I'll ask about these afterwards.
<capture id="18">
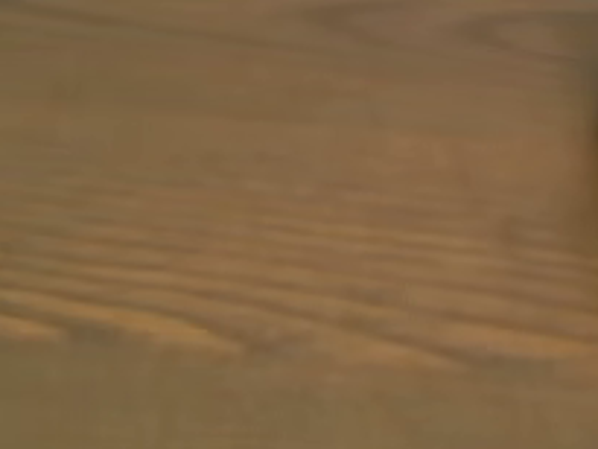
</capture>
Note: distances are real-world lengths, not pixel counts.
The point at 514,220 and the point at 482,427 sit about 11.0 cm from each other.
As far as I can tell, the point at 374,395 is 32.2 cm from the camera.
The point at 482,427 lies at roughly 31.2 cm from the camera.
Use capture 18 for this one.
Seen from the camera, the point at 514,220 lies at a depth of 39.4 cm.
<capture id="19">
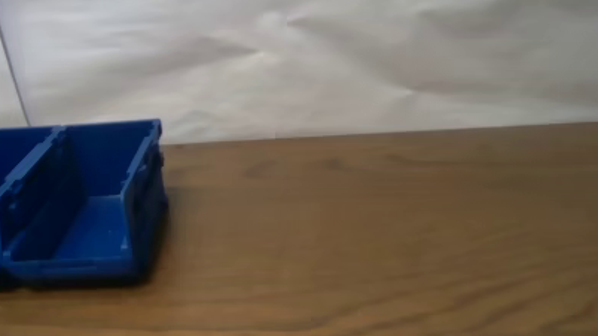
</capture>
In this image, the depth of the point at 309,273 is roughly 38.3 cm.
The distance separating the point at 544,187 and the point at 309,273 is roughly 27.2 cm.
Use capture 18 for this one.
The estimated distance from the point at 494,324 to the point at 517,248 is 4.5 cm.
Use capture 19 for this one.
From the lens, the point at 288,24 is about 56.3 cm away.
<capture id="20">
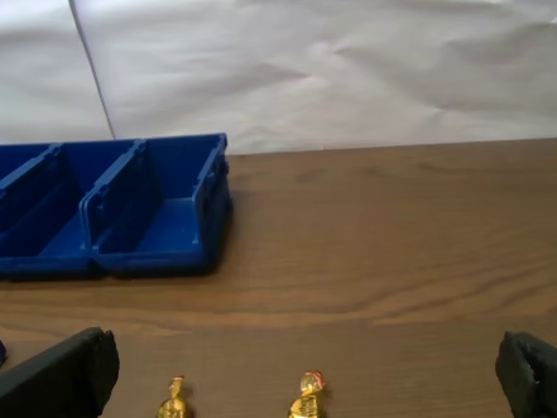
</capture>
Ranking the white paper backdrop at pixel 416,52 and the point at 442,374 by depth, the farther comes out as the white paper backdrop at pixel 416,52.
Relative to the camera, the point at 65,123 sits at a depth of 61.8 cm.
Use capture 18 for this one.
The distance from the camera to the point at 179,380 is 32.7 cm.
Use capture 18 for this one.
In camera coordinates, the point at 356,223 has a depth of 39.1 cm.
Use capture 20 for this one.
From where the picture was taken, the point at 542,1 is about 48.4 cm away.
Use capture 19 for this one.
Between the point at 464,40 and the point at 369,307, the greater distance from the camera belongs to the point at 464,40.
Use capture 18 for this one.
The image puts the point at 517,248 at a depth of 37.9 cm.
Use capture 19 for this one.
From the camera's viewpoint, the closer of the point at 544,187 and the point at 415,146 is the point at 544,187.
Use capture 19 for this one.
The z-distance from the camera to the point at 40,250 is 38.4 cm.
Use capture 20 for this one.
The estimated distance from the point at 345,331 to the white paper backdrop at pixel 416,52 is 39.5 cm.
